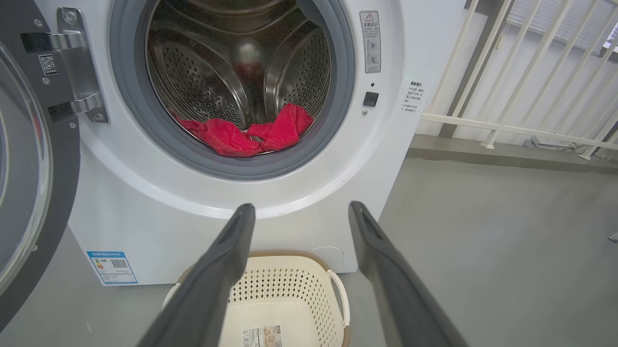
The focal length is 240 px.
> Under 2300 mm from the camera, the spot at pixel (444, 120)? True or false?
true
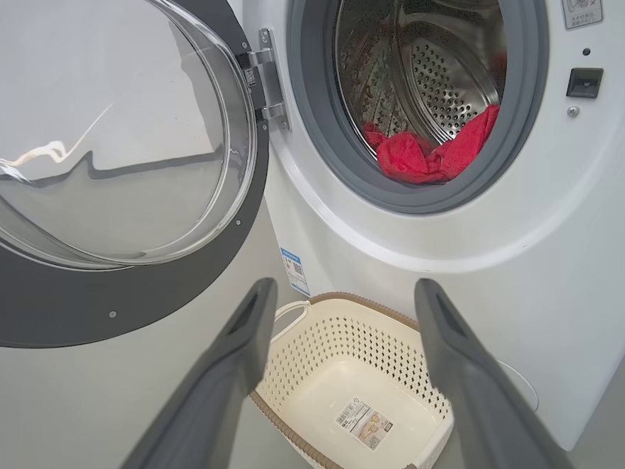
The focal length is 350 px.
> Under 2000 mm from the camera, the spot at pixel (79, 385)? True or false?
true
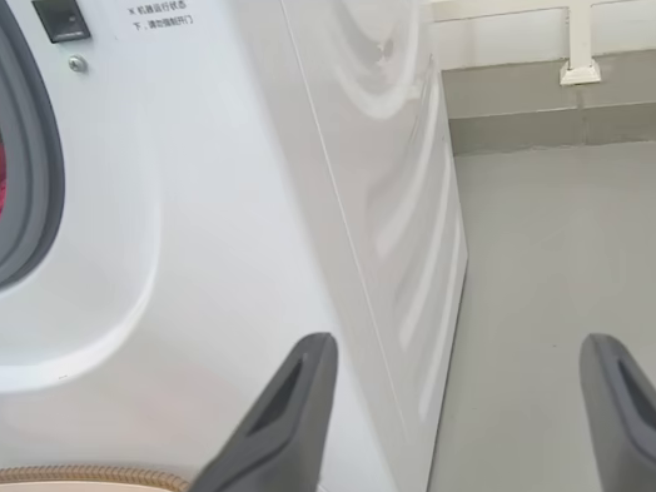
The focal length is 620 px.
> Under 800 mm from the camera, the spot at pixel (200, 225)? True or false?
true
